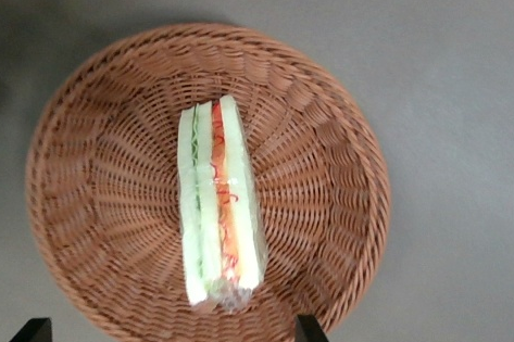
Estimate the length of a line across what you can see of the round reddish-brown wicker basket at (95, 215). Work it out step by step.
Actual size: about 28.8 cm
Edge pixels: (60, 285), (355, 104)
Size in the image = sqrt((355 - 60)^2 + (285 - 104)^2) = 346 px
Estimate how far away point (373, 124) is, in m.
0.36
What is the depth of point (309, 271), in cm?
38.0
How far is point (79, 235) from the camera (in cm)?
38.2
